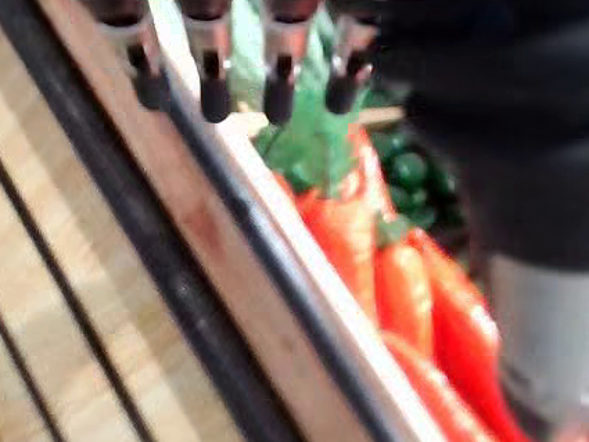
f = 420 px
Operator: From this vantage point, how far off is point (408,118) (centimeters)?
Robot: 6.9cm
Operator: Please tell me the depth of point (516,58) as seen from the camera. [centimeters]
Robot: 5.0cm
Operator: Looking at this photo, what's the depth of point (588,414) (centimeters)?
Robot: 9.0cm
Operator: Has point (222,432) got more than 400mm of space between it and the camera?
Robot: nope
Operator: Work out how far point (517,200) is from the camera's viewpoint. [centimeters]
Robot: 6.2cm
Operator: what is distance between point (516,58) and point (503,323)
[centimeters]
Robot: 5.4cm
